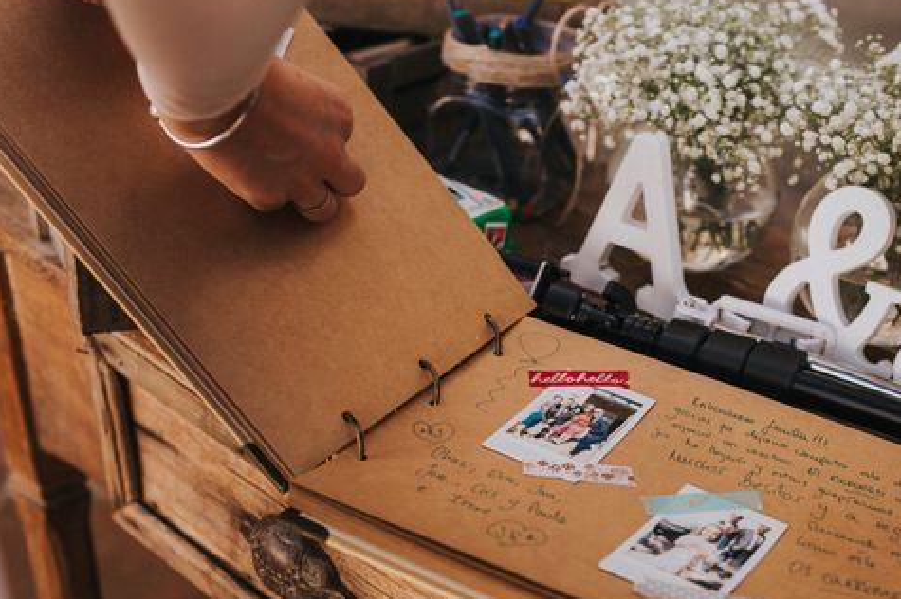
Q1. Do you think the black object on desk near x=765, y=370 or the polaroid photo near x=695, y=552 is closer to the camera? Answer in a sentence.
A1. Weighing the black object on desk near x=765, y=370 against the polaroid photo near x=695, y=552 for camera distance, the nearer is the polaroid photo.

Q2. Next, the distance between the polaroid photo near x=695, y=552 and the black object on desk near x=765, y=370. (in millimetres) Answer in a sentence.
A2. As the crow flies, the polaroid photo near x=695, y=552 to the black object on desk near x=765, y=370 is 141mm.

